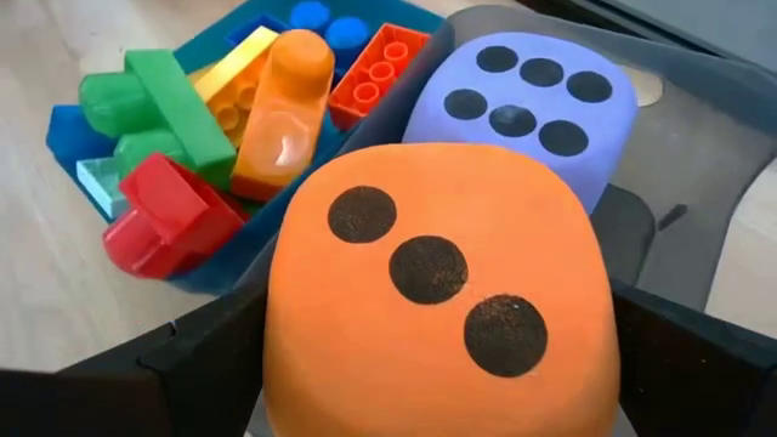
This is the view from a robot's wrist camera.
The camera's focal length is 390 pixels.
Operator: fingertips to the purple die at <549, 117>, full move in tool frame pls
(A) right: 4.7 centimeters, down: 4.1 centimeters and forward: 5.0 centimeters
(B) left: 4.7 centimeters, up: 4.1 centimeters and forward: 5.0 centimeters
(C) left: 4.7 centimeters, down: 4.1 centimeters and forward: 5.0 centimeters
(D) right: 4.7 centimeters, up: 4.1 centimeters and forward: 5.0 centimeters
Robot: D
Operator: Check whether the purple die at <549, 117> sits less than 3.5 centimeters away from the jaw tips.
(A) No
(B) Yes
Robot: A
